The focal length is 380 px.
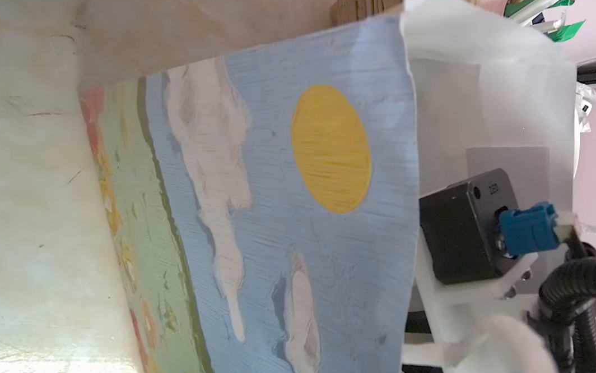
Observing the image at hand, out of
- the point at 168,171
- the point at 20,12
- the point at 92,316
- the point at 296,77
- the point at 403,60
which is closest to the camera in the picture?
the point at 403,60

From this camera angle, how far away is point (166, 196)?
0.570 ft

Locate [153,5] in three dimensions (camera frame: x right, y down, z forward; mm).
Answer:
(-99, -122, 310)

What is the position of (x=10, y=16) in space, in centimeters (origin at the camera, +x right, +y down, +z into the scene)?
(-16.1, -9.2, 27.2)

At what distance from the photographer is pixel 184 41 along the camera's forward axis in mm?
323

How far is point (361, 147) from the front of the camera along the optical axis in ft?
0.266

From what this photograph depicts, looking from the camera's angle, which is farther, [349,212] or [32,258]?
[32,258]

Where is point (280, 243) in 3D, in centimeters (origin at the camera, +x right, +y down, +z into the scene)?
(-0.4, 1.5, 11.0)

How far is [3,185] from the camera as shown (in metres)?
0.274

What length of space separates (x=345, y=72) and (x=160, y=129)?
103 millimetres

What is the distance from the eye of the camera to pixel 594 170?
29.27 inches

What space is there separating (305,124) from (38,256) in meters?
0.255

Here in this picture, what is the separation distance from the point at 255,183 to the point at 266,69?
30mm

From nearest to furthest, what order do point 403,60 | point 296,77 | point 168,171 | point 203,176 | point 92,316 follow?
point 403,60 < point 296,77 < point 203,176 < point 168,171 < point 92,316

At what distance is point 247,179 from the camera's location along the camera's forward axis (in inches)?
4.62

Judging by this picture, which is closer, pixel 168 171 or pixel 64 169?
pixel 168 171

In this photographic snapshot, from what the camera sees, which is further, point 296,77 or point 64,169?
point 64,169

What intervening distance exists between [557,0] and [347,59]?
362mm

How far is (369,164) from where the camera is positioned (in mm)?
80

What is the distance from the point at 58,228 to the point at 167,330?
0.409 feet

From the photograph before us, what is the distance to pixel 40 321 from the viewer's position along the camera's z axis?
28.7cm

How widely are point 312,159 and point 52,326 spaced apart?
0.882ft

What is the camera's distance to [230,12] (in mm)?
341
